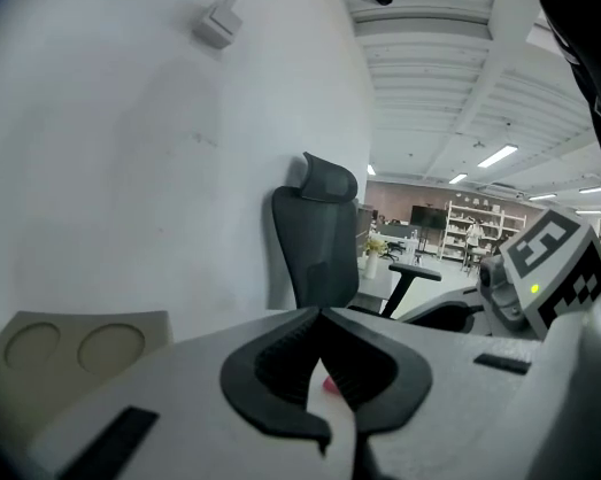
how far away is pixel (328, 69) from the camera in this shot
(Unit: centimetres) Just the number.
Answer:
65.2
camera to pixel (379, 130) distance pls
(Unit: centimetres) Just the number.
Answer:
296.2
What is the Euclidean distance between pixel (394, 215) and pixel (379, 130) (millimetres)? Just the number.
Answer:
3250
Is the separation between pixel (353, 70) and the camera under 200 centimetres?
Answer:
Yes.
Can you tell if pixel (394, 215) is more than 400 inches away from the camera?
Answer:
No.
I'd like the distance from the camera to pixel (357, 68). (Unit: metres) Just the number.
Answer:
1.063
